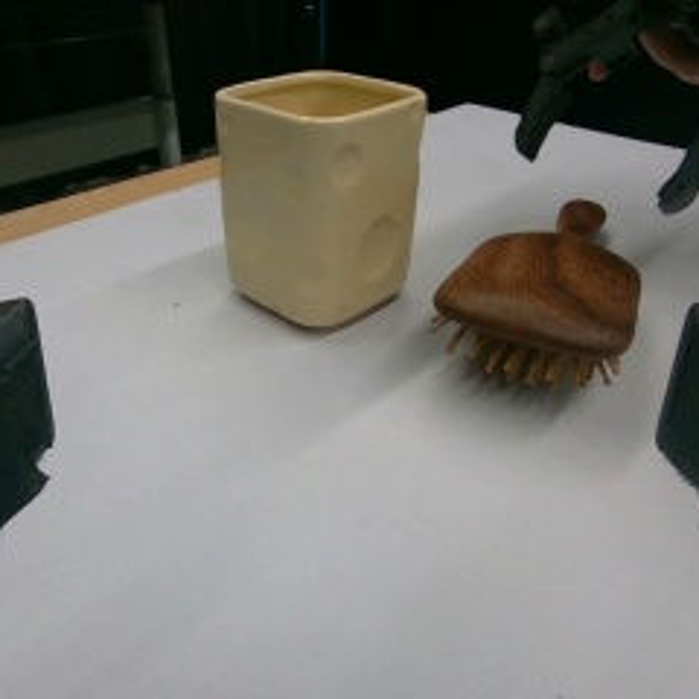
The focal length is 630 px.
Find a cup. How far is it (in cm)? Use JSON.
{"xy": [318, 129], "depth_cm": 26.5}
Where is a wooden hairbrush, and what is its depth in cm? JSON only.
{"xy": [537, 295], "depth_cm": 26.0}
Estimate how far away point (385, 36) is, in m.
1.43
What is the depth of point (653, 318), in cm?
34.7
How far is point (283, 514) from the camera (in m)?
0.23
